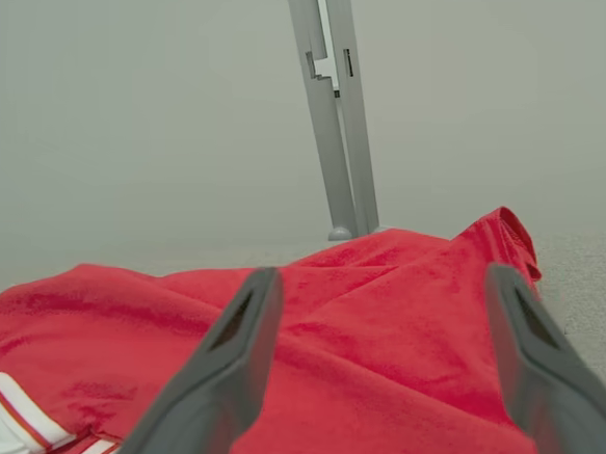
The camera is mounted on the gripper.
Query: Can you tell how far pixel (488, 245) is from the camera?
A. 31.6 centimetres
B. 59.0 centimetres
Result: A
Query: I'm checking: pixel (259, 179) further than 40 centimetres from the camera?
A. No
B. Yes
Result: B
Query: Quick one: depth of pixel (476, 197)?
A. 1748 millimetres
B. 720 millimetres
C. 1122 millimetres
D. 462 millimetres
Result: B
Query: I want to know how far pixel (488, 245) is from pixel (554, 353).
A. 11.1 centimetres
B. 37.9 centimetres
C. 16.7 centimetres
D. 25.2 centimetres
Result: D
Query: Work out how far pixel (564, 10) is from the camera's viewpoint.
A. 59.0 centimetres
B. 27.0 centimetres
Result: A
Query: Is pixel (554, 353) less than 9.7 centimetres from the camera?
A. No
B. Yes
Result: B
